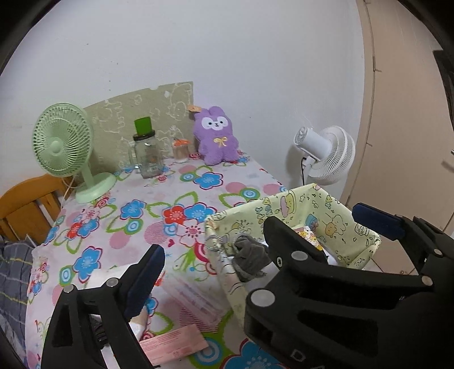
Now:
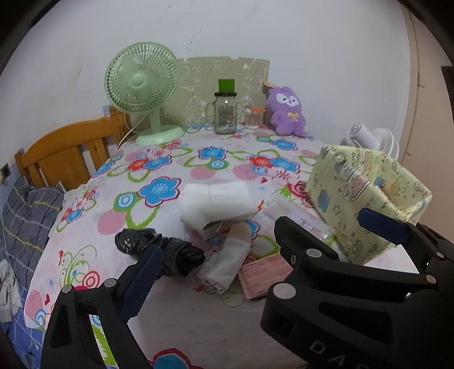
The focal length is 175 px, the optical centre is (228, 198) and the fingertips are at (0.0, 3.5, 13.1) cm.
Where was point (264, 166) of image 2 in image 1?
[175, 222]
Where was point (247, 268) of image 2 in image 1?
[143, 343]
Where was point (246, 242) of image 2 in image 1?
[140, 324]
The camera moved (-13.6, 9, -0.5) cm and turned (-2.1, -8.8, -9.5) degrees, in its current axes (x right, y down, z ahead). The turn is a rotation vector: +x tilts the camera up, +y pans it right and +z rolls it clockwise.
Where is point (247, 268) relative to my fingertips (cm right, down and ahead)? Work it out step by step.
In image 1: (143, 343)
Lens distortion: too large to triangulate
Depth by eye: about 17.5 cm
Right of the camera: about 1.9 cm
Down from the camera: about 7.4 cm
From the fingertips = (right, down, depth) - fingertips = (1.9, 7.4, 17.5) - (0.0, 3.5, 13.1) = (1.9, 3.9, 4.4) cm
Is that point where the fingertips would close? no
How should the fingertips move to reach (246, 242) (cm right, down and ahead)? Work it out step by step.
In image 1: (140, 324)
Lens distortion: too large to triangulate
Depth by eye: about 19.1 cm
Right of the camera = (x - centre x) * depth / focal length = (246 - 228) * 19.1 / 175 = 2.0 cm
Down from the camera = (y - centre y) * depth / focal length = (242 - 198) * 19.1 / 175 = 4.8 cm
From the fingertips = (right, down, depth) - fingertips = (2.0, 4.8, 19.1) - (0.0, 3.5, 13.1) = (2.0, 1.3, 6.0) cm
Is that point where the fingertips would close? no
